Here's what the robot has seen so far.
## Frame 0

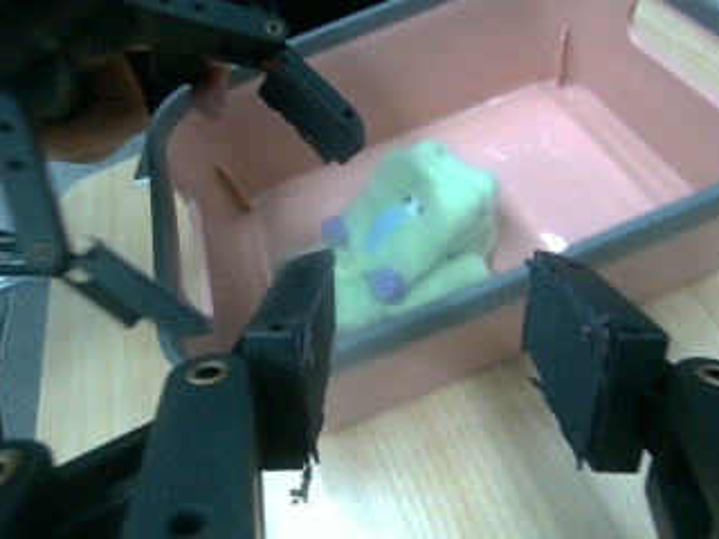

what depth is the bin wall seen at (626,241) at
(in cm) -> 16
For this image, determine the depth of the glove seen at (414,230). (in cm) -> 22
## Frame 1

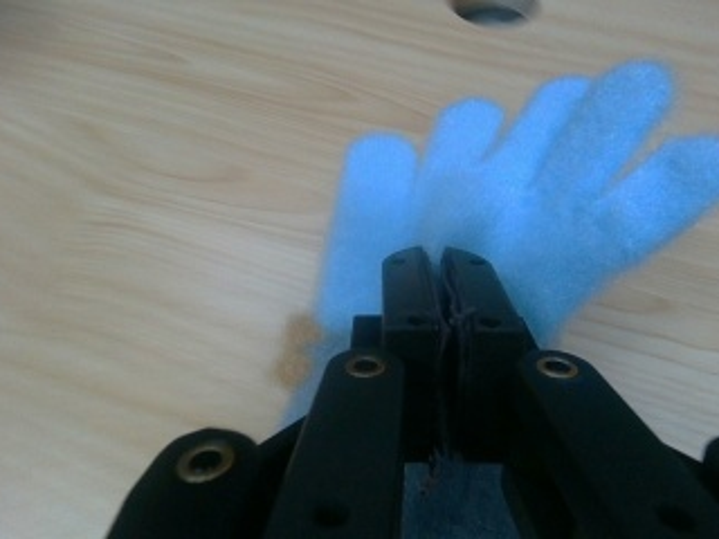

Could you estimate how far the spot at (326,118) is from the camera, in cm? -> 23
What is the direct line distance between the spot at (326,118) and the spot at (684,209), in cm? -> 16
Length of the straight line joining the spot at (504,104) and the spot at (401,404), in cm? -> 20
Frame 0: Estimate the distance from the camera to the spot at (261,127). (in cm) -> 30
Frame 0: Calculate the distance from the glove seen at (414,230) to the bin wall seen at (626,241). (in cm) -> 9
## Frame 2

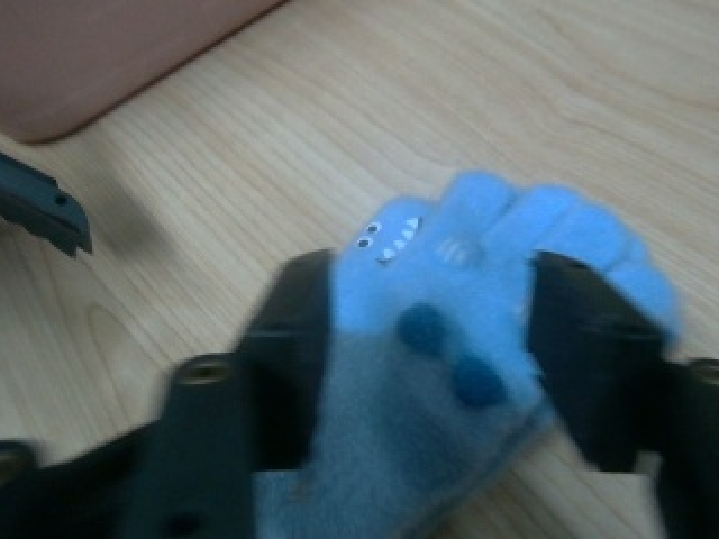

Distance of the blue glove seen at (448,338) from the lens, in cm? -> 12
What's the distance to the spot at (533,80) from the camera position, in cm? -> 20
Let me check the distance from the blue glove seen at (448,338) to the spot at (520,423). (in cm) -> 3
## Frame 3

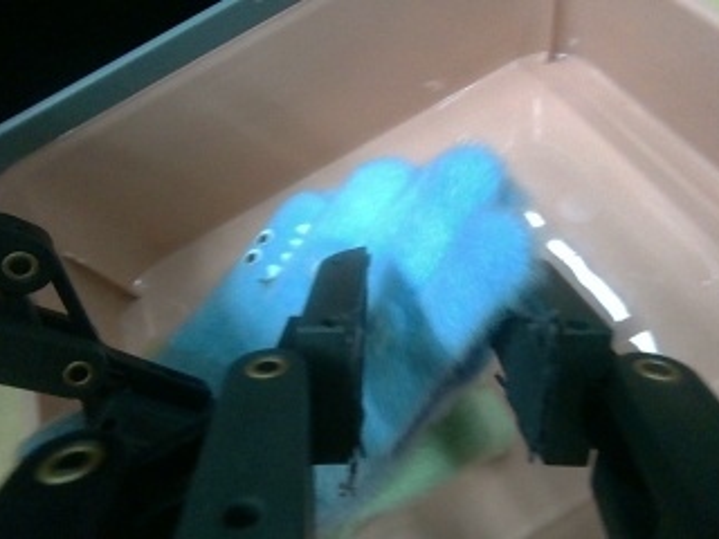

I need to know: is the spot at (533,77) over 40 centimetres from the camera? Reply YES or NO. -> NO
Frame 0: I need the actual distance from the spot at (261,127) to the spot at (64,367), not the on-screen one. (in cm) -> 18
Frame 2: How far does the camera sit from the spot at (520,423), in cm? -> 11
